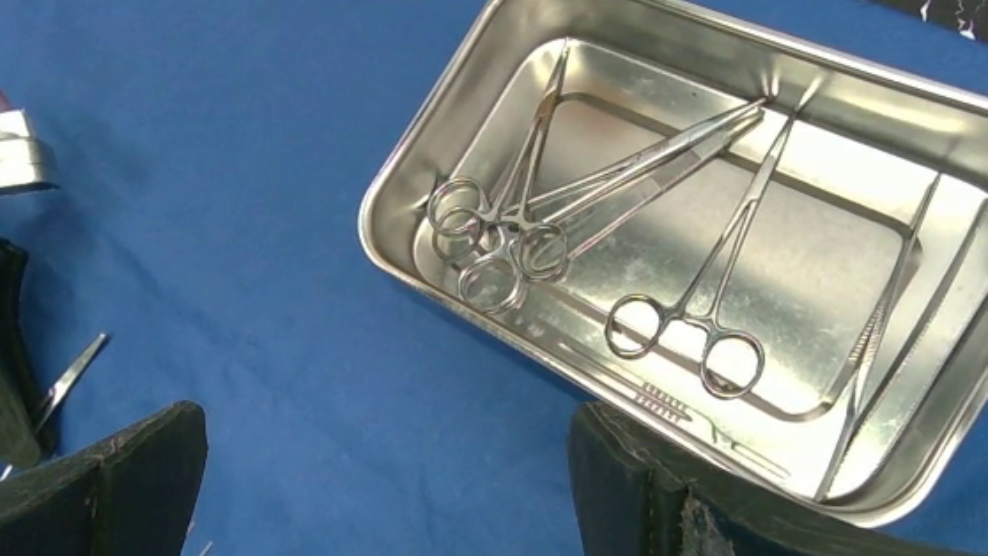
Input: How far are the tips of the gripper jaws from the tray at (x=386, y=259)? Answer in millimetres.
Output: 168
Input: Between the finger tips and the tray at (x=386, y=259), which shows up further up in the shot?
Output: the tray at (x=386, y=259)
